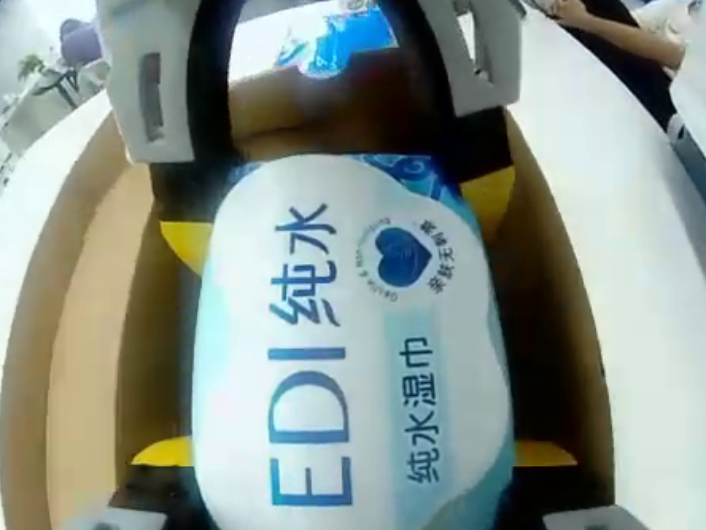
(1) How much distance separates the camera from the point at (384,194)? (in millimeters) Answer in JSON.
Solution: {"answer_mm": 99}
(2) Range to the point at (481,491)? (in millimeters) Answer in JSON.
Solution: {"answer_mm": 64}
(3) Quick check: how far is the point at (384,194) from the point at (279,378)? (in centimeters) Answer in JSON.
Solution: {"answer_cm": 6.0}
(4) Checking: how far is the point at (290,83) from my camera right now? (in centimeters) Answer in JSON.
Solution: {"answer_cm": 16.7}
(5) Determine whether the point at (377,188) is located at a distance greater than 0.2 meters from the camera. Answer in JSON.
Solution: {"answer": false}
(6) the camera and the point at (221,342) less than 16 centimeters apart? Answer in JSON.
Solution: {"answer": true}
